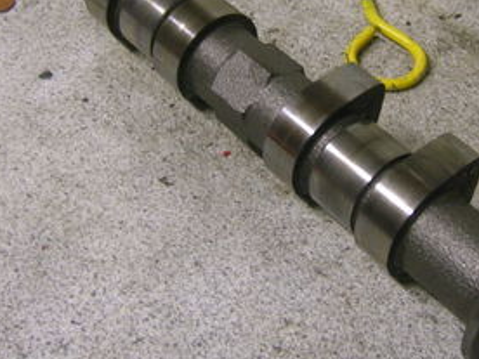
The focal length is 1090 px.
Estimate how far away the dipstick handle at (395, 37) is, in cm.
38.4
